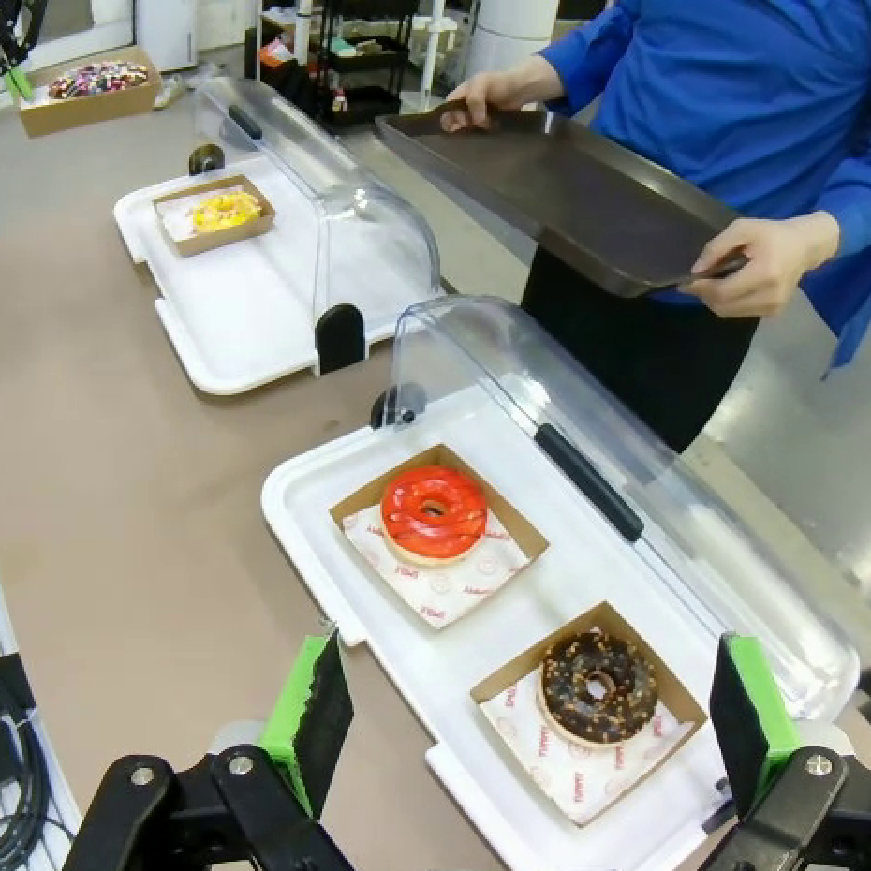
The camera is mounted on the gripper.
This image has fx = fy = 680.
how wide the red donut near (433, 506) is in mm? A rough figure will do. 87 mm.
